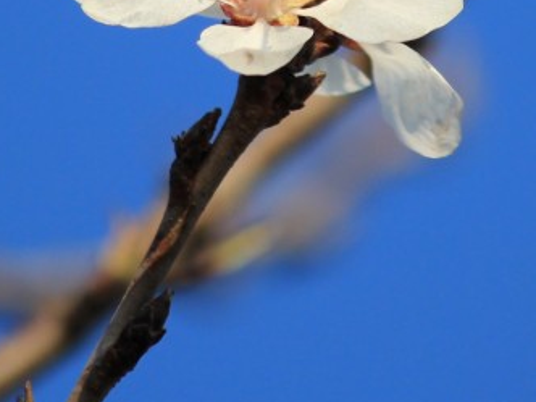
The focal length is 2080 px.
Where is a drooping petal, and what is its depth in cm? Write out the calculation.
Pixel: (388, 10)
Edges: (297, 13), (462, 5)
Size in pixels = sqrt((462 - 297)^2 + (13 - 5)^2) = 165 px
Physical size: about 1.2 cm
Distance = focal length * physical size / size in pixels = 2080 * 1.2 / 165 = 15.1 cm
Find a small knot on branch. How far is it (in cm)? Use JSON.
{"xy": [133, 341], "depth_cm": 14.0}
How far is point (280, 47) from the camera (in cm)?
15.0
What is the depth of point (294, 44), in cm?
15.0
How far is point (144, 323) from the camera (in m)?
0.141
